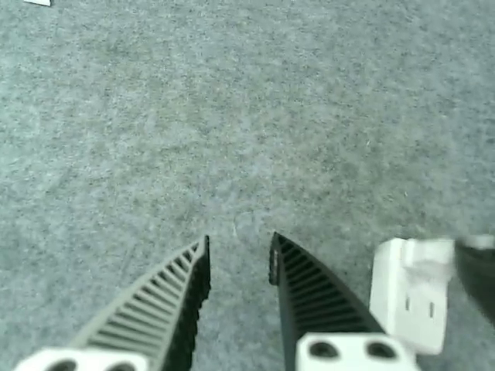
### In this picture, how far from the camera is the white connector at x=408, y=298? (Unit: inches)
6.2 in.

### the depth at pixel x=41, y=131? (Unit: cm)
Close to 20.8 cm.

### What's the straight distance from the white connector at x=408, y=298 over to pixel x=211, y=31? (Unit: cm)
About 20.8 cm, straight-line.

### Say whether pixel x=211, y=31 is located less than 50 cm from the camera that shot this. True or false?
True

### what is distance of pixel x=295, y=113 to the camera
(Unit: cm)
Around 22.5 cm.

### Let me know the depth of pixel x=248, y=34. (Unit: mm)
249 mm or so.

